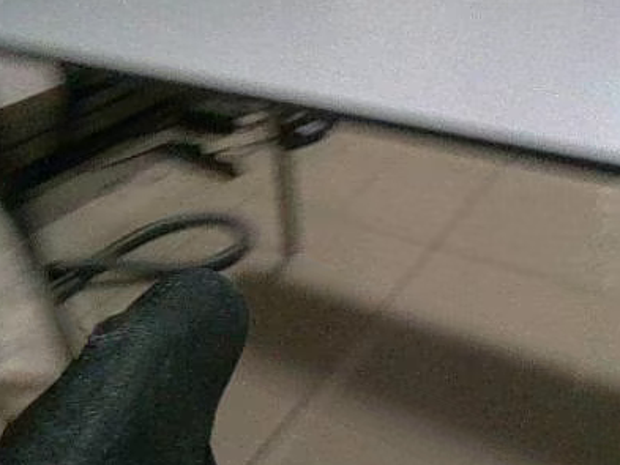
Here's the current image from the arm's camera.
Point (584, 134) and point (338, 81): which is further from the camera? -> point (338, 81)
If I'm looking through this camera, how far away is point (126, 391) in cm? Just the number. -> 6.9
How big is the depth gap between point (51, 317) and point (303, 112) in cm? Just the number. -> 26.5
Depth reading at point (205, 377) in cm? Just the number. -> 8.3
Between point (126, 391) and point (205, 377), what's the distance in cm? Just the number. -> 1.5
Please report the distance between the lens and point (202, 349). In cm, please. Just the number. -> 8.2
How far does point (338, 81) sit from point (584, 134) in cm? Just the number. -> 18.6
